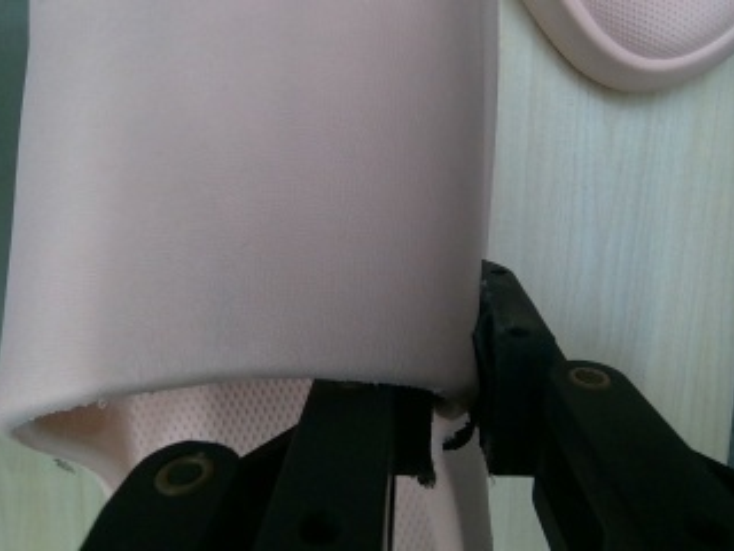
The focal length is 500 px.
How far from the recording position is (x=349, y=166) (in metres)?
0.078

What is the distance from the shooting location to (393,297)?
3.08 inches

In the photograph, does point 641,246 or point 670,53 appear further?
point 641,246

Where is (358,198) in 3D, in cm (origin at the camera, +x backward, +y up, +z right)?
(-7.8, 1.2, -0.1)

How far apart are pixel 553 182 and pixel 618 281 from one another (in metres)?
0.059

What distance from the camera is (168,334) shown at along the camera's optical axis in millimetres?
74

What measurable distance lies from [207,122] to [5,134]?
0.294m

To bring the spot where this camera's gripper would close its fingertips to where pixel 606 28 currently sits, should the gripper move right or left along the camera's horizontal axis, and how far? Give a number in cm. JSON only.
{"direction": "right", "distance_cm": 8.3}

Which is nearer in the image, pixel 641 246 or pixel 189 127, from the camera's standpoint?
pixel 189 127

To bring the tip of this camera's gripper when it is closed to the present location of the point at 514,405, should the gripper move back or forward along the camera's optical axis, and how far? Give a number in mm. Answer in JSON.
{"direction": "back", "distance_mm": 36}

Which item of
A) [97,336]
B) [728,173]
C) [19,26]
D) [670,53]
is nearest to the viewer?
[97,336]

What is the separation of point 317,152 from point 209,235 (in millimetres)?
21

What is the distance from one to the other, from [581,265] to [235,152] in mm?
209

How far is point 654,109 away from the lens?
0.742 ft

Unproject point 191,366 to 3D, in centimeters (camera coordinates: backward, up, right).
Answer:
(-7.3, -1.3, -2.5)

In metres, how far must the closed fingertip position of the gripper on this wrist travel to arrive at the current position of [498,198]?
0.151

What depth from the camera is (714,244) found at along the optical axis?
0.228 metres

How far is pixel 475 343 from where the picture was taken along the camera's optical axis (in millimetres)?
87

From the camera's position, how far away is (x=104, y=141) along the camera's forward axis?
7.8cm

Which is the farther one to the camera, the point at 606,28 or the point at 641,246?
the point at 641,246

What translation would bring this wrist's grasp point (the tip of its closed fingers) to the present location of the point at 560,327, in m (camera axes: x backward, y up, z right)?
(-0.135, -0.019, 0.082)

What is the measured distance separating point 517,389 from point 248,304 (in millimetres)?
43

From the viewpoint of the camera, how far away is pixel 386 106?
0.079 meters

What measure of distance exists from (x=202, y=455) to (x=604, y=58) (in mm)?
219

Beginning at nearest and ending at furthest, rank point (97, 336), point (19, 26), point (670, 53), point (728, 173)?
point (97, 336), point (670, 53), point (728, 173), point (19, 26)

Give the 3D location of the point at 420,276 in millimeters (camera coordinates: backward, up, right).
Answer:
(-80, 0, 9)

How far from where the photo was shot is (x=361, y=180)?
7.8cm
